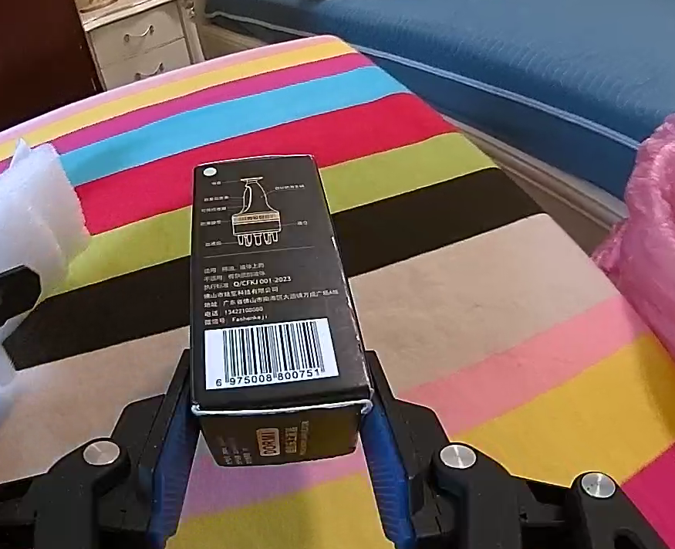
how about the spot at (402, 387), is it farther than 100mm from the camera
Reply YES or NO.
YES

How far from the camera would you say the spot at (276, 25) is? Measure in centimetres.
Approx. 126.9cm

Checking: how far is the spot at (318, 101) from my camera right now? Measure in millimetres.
Approx. 334mm

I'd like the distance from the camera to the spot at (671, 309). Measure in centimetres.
Approx. 15.9cm

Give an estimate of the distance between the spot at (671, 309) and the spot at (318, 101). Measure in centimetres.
Approx. 27.1cm

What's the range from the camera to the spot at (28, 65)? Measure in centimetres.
Approx. 57.4cm

